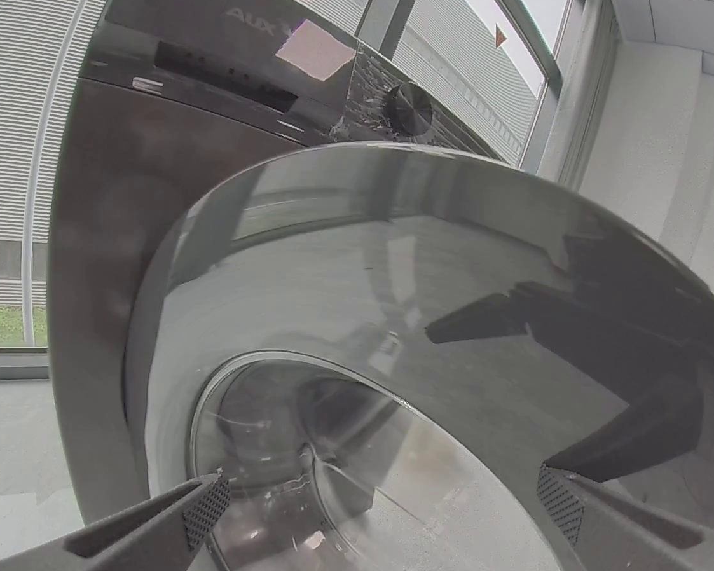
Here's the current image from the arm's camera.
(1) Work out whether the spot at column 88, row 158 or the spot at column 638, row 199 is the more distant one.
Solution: spot at column 638, row 199
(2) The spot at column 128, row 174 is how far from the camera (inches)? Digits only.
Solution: 8.5
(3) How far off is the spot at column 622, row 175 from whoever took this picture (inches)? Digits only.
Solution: 82.5
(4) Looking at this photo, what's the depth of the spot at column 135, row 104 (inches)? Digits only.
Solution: 7.8
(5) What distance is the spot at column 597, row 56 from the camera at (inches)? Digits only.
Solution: 68.5
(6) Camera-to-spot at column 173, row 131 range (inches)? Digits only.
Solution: 8.8
